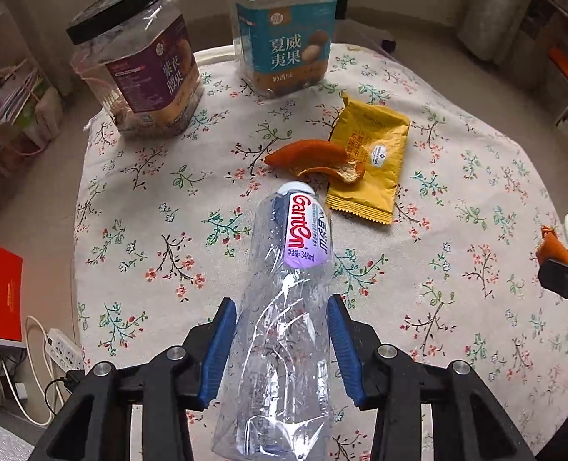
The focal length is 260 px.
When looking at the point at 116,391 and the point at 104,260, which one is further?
the point at 104,260

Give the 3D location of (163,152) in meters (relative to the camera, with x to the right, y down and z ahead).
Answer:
(-0.123, -0.082, 0.236)

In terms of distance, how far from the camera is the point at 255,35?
7.37 inches

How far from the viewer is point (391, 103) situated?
258 millimetres

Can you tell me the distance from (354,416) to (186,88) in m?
0.340

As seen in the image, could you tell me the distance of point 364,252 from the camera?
199 mm

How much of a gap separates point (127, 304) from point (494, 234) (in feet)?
1.179

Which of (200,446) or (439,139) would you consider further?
(439,139)

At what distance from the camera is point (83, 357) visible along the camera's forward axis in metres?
0.158

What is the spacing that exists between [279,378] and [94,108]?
1.047m

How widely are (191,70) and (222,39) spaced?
2.695ft

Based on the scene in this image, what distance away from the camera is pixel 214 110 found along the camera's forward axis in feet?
0.837

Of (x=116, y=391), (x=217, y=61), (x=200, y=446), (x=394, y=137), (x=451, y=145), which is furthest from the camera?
(x=217, y=61)

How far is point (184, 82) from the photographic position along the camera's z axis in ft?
0.729

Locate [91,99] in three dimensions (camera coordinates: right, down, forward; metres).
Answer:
(-0.754, -0.530, 0.701)

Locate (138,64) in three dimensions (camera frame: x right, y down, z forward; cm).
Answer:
(-11.8, -13.8, 15.3)

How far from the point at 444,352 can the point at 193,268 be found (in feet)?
0.722

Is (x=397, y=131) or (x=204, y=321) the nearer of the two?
(x=204, y=321)

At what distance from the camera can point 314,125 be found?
0.245 m

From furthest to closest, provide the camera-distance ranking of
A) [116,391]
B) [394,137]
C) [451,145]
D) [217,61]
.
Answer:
[217,61]
[451,145]
[394,137]
[116,391]

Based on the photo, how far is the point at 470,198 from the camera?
0.724 feet

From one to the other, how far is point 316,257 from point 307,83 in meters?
0.229

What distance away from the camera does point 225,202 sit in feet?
0.709
